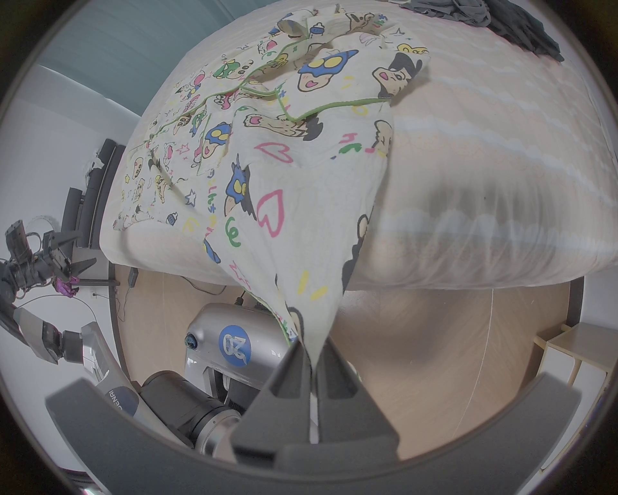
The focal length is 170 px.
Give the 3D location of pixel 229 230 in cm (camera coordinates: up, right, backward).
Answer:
(1.2, -5.8, -11.5)

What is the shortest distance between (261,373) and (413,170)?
0.405 m

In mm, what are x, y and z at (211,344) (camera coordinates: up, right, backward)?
(-233, -236, -333)

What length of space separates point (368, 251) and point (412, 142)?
3.41 inches

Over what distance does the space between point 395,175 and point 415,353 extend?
0.641 metres

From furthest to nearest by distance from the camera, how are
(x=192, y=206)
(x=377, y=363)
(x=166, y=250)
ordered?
(x=377, y=363) → (x=166, y=250) → (x=192, y=206)

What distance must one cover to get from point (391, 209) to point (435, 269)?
5.2 cm

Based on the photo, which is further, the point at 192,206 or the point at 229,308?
the point at 229,308

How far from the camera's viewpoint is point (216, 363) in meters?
0.324

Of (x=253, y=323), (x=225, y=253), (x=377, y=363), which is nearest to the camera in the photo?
(x=225, y=253)

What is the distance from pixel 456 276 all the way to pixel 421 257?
3.6 centimetres

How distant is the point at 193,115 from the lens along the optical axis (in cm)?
19.1

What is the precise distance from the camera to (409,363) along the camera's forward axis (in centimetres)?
46.1

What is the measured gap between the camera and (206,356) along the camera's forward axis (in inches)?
13.11

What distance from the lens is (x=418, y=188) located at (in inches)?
3.68

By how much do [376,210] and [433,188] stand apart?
43mm

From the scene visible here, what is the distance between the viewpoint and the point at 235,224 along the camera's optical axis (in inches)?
4.44

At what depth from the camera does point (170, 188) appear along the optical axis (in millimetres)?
161

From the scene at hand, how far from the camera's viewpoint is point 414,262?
0.099m

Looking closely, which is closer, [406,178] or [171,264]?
[406,178]

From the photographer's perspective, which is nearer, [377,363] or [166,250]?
[166,250]

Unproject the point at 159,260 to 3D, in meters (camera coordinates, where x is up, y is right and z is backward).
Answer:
(-0.021, -0.237, -0.209)

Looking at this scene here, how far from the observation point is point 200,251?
0.166 meters
